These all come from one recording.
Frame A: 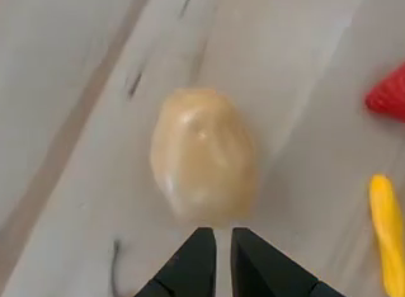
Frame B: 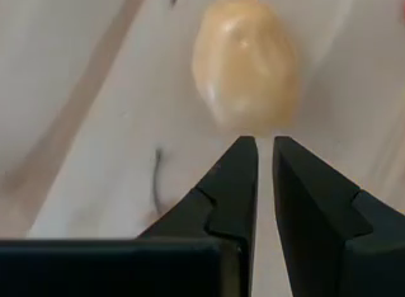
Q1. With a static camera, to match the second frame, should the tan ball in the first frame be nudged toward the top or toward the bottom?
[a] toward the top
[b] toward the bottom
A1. a

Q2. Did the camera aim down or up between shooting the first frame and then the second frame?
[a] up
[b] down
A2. b

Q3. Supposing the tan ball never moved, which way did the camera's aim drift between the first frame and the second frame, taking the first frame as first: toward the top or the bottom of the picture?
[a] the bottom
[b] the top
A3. a

